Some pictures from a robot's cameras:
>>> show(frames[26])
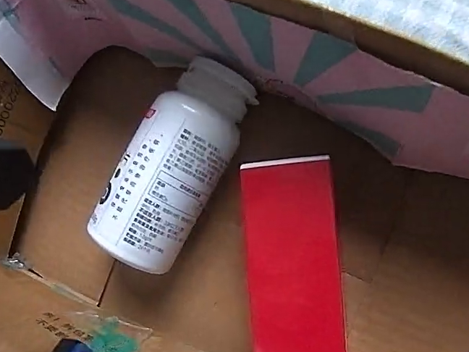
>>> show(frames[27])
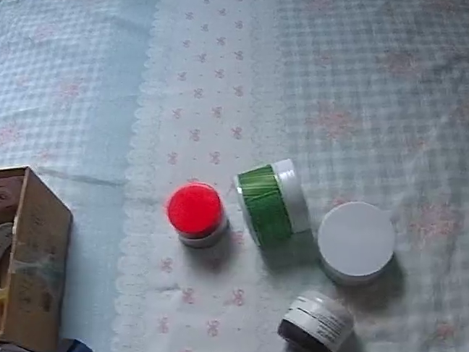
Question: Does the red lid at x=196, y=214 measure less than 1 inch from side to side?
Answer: No.

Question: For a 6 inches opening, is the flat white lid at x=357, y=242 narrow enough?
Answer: Yes.

